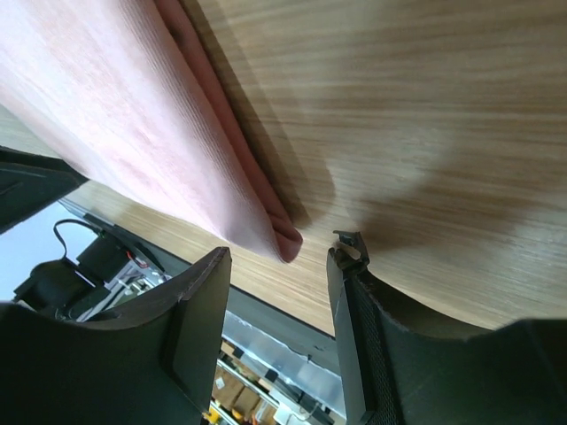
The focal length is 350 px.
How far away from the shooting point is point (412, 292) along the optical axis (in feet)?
0.46

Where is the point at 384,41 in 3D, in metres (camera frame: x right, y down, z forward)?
(0.020, -0.033, 0.067)

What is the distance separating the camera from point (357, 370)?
0.09m

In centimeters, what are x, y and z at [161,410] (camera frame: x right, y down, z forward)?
(-2.7, 4.3, 7.5)

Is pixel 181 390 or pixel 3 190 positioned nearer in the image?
pixel 181 390

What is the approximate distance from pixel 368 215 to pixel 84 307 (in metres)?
0.51

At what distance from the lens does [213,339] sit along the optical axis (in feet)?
0.37

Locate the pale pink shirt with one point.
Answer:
(115, 97)

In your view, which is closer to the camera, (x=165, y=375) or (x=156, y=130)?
(x=165, y=375)

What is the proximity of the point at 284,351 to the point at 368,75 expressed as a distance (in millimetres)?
418

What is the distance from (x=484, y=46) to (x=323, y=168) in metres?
0.06

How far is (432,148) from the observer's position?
0.262 feet

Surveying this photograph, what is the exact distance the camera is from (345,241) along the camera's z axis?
135 millimetres

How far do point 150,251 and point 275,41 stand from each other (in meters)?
0.46

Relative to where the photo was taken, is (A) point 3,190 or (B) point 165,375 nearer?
(B) point 165,375

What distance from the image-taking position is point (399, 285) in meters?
0.14

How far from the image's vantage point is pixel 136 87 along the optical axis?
0.11 meters

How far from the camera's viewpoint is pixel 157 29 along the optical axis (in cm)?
9.3
